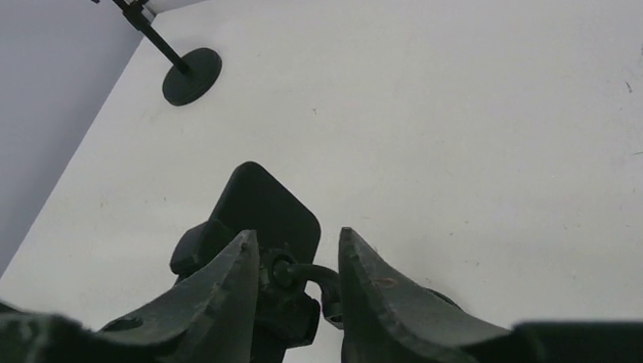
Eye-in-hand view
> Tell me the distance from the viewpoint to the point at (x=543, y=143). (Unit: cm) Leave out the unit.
39.8
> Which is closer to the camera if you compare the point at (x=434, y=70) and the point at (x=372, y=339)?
point at (x=372, y=339)
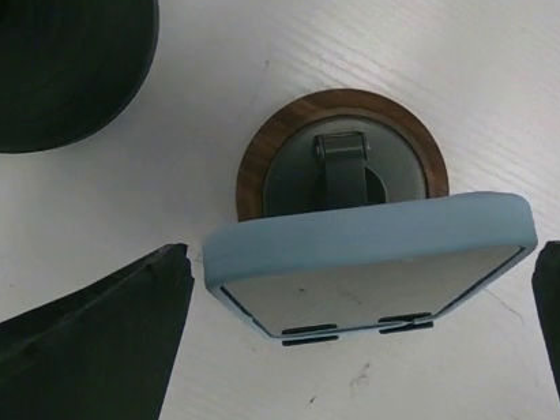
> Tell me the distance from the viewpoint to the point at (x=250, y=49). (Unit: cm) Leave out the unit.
25.2
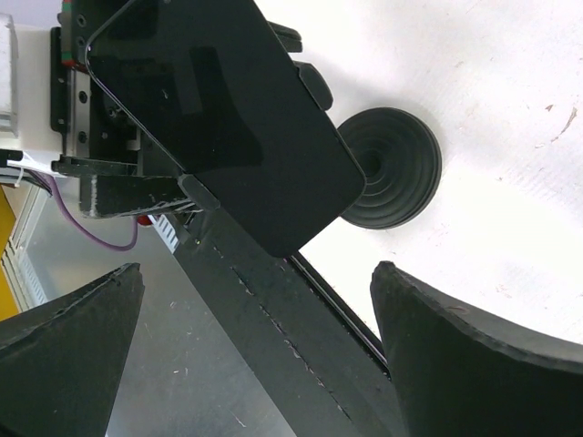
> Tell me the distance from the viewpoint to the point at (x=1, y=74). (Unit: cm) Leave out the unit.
13.7
